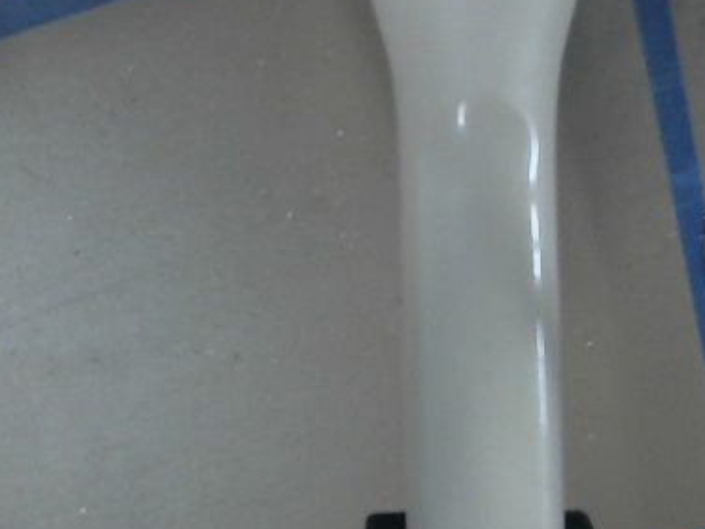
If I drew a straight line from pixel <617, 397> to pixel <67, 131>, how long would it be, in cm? 18.5 centimeters
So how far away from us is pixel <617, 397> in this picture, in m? 0.282 meters
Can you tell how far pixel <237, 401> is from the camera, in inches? 10.4 inches
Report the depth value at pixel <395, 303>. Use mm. 260 millimeters
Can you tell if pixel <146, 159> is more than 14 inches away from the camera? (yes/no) No
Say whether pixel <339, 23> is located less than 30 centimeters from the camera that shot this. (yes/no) Yes
